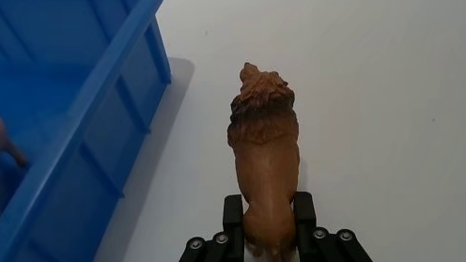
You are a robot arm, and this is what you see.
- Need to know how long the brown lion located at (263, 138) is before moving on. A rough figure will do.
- ~8 cm
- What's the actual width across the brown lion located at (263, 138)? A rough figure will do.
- ~3 cm
